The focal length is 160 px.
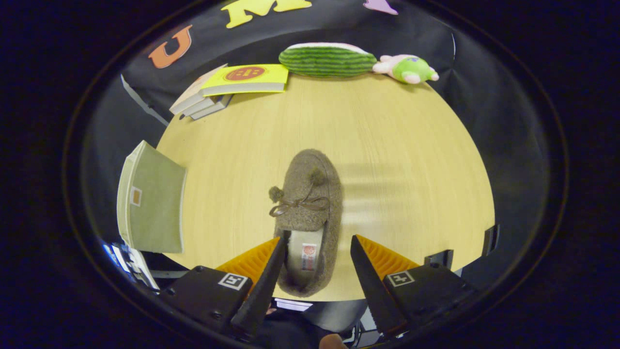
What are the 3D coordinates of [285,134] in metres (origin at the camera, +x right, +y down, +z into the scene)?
(-0.069, -0.117, 0.332)

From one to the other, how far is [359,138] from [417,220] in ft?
0.697

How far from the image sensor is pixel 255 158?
0.324 meters

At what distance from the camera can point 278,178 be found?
29.8cm

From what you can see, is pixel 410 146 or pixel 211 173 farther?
pixel 211 173

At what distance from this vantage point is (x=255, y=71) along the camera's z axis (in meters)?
0.388

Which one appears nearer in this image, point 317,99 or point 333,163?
point 333,163

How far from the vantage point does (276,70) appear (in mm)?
407

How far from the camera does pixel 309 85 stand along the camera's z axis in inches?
15.29

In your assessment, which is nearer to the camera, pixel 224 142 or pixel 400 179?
pixel 400 179

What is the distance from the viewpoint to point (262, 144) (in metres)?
0.334

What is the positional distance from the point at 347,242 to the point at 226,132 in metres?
0.426

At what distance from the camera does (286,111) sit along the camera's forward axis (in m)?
0.358

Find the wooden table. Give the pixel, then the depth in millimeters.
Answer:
[397,145], 284 millimeters

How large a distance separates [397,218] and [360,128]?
0.216 m

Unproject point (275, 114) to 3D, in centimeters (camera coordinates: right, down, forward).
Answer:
(-10.3, -19.1, 36.0)

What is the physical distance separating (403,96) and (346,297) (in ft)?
1.832

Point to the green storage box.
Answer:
(154, 199)

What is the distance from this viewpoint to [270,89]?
37.9 centimetres
